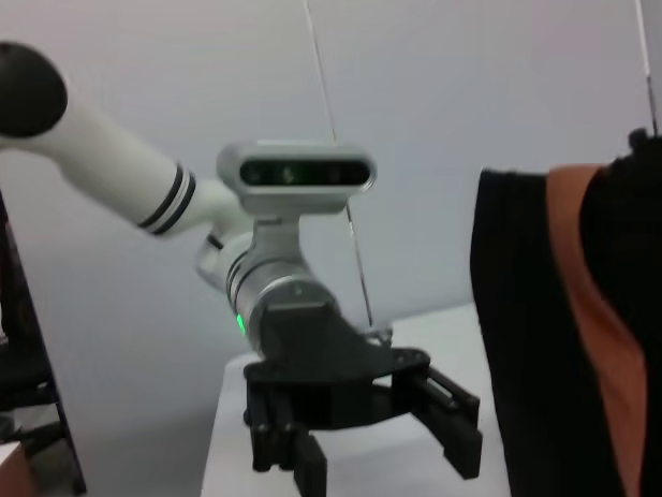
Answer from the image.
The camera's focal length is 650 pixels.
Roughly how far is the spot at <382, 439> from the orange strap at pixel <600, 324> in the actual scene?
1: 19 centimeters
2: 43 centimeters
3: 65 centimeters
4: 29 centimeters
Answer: 4
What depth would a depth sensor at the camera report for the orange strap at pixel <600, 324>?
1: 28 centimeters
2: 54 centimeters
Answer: 1
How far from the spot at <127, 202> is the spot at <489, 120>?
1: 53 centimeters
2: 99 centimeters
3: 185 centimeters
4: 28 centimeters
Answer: 1
